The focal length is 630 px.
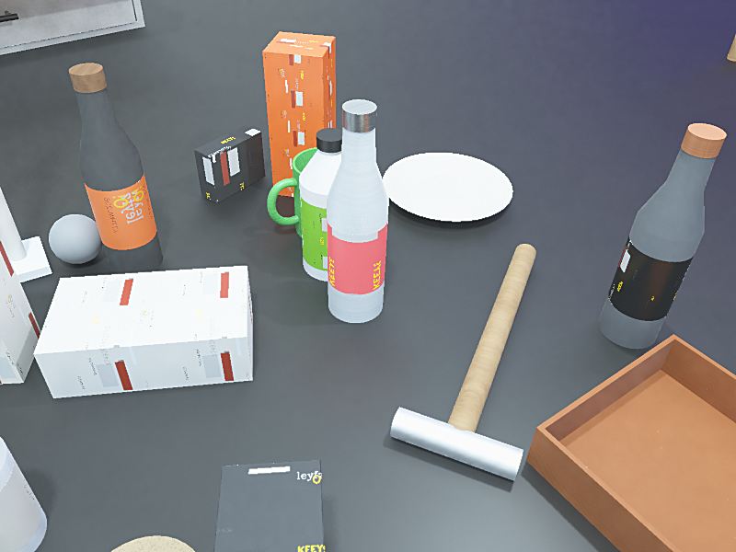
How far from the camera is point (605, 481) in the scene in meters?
0.53

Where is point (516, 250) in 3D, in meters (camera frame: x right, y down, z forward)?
(0.175, -0.030, 0.744)

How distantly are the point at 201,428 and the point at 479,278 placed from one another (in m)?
0.35

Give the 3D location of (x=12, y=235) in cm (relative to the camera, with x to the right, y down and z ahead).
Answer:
(-39.1, -4.5, 69.2)

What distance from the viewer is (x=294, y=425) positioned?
56.7 centimetres

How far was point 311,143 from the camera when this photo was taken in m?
0.80

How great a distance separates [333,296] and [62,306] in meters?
0.26

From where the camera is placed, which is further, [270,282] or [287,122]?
[287,122]

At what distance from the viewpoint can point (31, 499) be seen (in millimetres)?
464

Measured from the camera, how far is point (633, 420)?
0.58 meters

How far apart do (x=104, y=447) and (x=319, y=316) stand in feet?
0.80

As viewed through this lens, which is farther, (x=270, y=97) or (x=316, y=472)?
(x=270, y=97)

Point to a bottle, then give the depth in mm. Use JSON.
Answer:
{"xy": [661, 245], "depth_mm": 572}

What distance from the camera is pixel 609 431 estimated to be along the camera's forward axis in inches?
22.37

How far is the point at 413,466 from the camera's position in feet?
1.76

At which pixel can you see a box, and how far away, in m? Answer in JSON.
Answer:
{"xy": [298, 97], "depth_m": 0.763}

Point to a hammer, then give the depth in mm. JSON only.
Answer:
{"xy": [476, 388], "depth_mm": 573}

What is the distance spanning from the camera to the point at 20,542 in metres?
0.46

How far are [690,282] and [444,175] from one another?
1.149 feet

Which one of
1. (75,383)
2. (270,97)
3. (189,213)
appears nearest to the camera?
(75,383)
